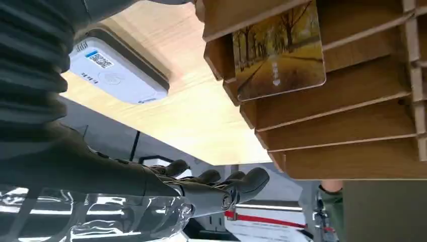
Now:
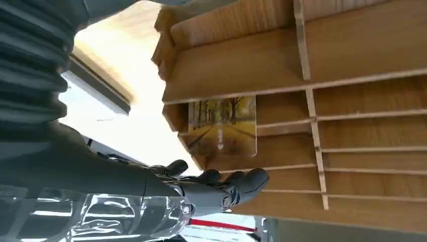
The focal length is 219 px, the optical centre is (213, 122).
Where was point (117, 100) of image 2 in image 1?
[155, 75]
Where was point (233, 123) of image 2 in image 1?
[290, 51]
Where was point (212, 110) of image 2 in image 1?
[262, 42]
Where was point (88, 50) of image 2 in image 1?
[123, 21]
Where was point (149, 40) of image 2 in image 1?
out of view
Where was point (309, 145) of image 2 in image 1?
[394, 76]
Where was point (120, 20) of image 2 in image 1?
out of view
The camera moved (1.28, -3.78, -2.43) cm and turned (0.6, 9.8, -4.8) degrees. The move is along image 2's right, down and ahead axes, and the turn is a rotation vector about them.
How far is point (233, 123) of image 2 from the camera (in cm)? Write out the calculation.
In image 1: (290, 51)
Lens distortion: small
With the camera's turn undone = (290, 51) rotated by (-0.6, -9.8, 4.8) degrees = (255, 62)
Shift in y = 62 − 123 = -61 px
Pixels from centre = 62 − 122 = -60 px
Depth = (focal length × move down − pixels from centre × move ahead) ÷ shift = (219 × (-3.78) − (-60) × (-2.43)) ÷ (-61) = (-827.82 − 145.8) ÷ (-61) = -973.62 ÷ (-61) = 16.0 cm
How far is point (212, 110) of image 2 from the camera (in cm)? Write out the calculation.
In image 1: (262, 42)
Lens distortion: small
With the camera's turn undone = (262, 42) rotated by (-0.6, -9.8, 4.8) degrees = (230, 49)
Shift in y = 49 − 110 = -61 px
Pixels from centre = 49 − 122 = -73 px
Depth = (focal length × move down − pixels from centre × move ahead) ÷ shift = (219 × (-3.78) − (-73) × (-2.43)) ÷ (-61) = (-827.82 − 177.39) ÷ (-61) = -1005.21 ÷ (-61) = 16.5 cm
